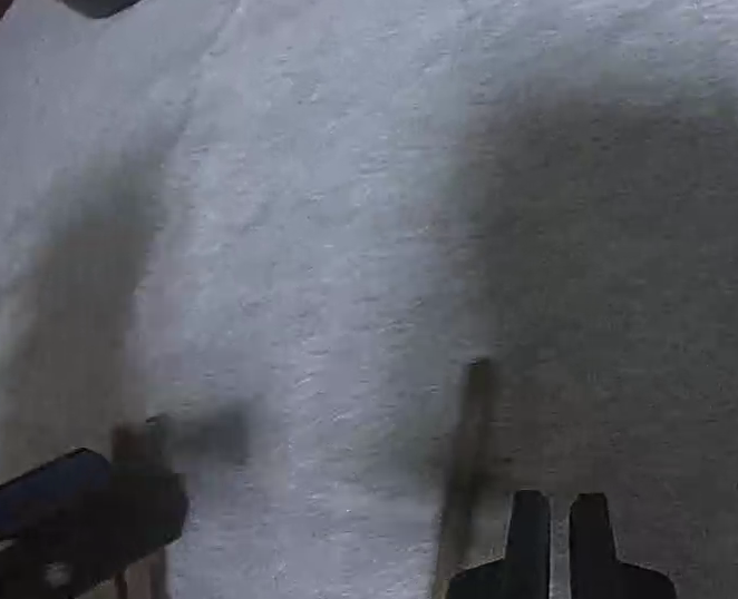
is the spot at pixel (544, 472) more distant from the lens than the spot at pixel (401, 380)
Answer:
no
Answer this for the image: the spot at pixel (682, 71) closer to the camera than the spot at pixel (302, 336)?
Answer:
yes
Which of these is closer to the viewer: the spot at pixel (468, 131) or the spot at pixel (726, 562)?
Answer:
the spot at pixel (726, 562)
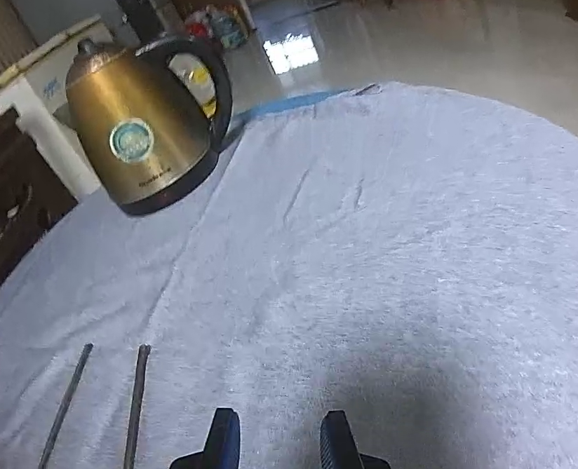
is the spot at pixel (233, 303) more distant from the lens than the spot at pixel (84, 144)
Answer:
no
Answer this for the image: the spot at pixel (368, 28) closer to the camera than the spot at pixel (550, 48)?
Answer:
no
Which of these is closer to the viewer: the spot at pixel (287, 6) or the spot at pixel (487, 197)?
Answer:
the spot at pixel (487, 197)
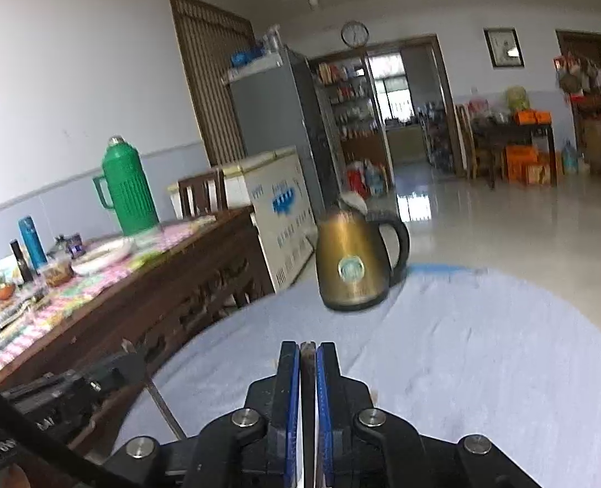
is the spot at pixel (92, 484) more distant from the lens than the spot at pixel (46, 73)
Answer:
no
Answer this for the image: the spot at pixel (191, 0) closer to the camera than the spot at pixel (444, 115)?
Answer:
yes
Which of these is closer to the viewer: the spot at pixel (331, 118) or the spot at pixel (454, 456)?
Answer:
the spot at pixel (454, 456)
